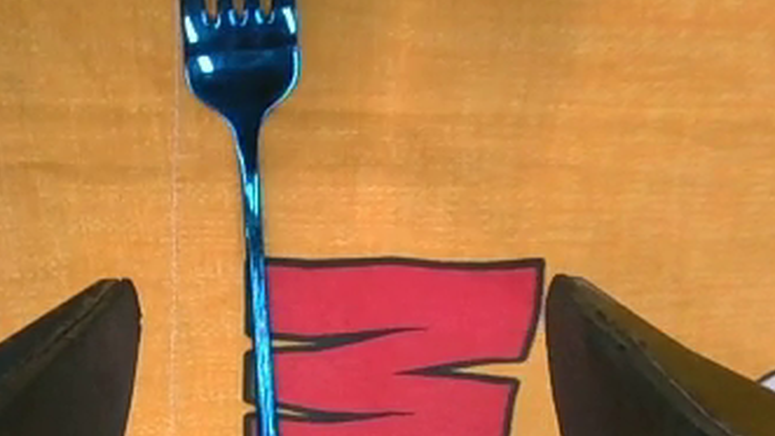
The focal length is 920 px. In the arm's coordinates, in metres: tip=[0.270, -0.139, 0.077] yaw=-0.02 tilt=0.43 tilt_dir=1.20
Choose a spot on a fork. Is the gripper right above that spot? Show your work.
Fork: at (239, 48)
Where the gripper would land: (298, 146)
Gap right in the image ≈ -0.012 m
Gap up in the image ≈ 0.024 m
Image right, in the arm's axes = (cos(yaw), sin(yaw)) = (cos(-0.02), sin(-0.02)) = (1.000, -0.020)
Image up, in the arm's axes = (-sin(yaw), cos(yaw)) = (0.020, 1.000)
Move = gap right × image right + gap up × image up = -0.012 × (1.000, -0.020) + 0.024 × (0.020, 1.000) = (-0.012, 0.024) m
Goal = tip + move = (0.270, -0.139) + (-0.012, 0.024) = (0.258, -0.115) m
Distance to move = √((-0.012)² + 0.024²) = 0.027 m
Lined up (within 0.02 m)? 0.027 ≥ 0.02, so no
